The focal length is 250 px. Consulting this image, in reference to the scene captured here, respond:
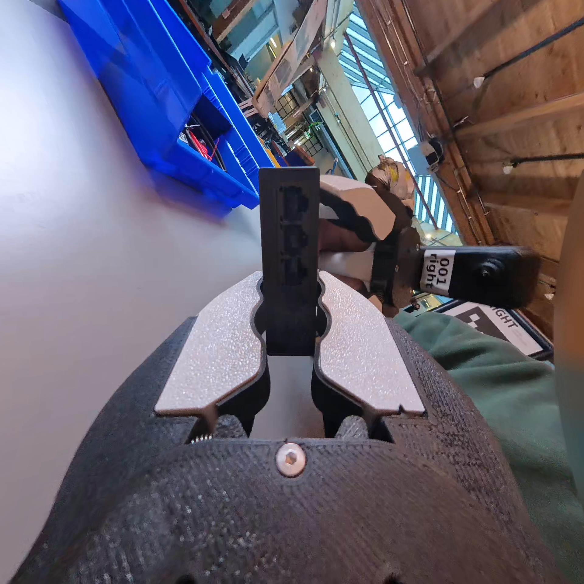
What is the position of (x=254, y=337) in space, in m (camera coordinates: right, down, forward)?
(-0.013, 0.016, 0.085)

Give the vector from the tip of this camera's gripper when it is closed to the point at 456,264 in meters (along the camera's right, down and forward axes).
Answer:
(0.139, -0.014, 0.062)

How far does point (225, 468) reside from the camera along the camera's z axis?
0.048 meters

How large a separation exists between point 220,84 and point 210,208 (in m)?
0.276

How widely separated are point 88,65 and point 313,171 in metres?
0.380

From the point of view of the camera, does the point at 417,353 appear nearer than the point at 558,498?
Yes

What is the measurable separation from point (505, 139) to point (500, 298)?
4.916m

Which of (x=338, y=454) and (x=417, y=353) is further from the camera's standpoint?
(x=417, y=353)

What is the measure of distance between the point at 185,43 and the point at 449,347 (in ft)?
2.148

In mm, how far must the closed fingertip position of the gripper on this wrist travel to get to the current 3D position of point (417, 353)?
82

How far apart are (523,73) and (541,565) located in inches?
178.84

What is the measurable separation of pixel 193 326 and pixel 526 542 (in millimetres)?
95

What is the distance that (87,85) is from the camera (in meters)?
0.265

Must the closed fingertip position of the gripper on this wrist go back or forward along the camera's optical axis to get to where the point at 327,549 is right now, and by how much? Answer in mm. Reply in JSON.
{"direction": "back", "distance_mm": 105}

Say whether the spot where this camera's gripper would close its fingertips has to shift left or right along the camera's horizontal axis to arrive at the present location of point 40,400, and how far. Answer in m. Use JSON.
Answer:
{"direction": "left", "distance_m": 0.110}

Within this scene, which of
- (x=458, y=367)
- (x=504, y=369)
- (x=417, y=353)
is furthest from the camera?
(x=458, y=367)

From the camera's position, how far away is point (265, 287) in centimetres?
10.9

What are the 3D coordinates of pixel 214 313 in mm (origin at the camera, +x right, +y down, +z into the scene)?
(-30, 8, 96)

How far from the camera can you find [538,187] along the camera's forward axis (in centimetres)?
344.9

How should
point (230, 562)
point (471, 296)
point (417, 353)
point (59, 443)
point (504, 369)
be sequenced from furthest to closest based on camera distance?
1. point (504, 369)
2. point (471, 296)
3. point (59, 443)
4. point (417, 353)
5. point (230, 562)

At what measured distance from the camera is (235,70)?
10.323 ft

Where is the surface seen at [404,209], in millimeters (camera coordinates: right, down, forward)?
(94, -69, 206)

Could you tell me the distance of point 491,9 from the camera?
2.688 meters

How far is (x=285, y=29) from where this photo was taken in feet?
14.969

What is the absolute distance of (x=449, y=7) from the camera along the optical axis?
10.221 ft

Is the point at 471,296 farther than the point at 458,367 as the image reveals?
No

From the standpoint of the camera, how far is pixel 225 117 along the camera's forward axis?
1.384ft
